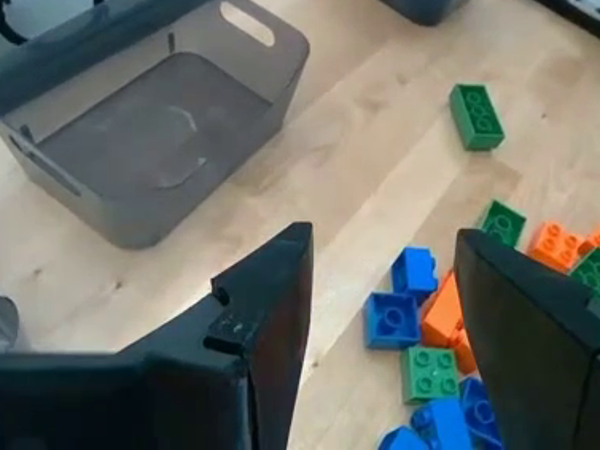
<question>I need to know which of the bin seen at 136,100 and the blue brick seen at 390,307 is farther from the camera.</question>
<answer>the bin</answer>
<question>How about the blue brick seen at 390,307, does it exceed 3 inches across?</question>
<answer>no</answer>
